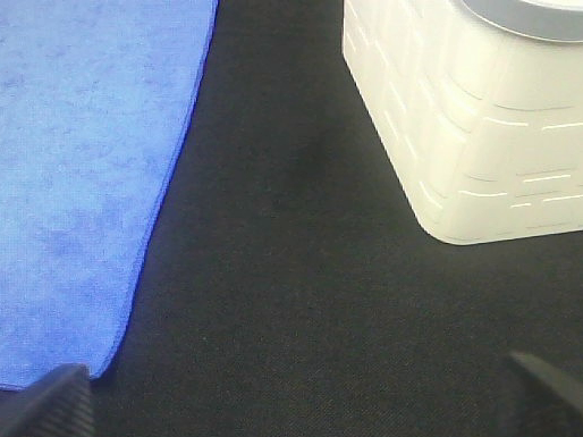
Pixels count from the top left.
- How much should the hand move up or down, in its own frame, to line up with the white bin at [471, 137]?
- 0.5in up
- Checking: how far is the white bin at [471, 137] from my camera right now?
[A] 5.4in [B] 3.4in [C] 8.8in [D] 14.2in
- D
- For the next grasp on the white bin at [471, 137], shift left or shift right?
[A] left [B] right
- B
